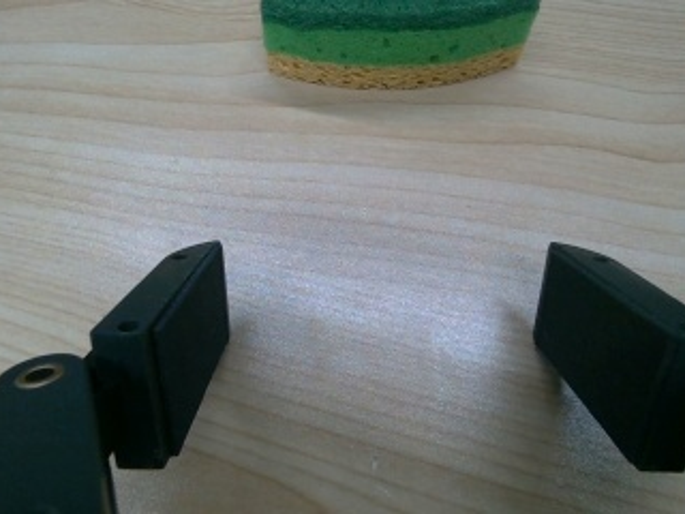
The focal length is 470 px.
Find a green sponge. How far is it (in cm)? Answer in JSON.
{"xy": [349, 43], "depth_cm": 12.9}
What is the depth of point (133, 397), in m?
0.064
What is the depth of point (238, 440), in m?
0.098
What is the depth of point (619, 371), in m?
0.071
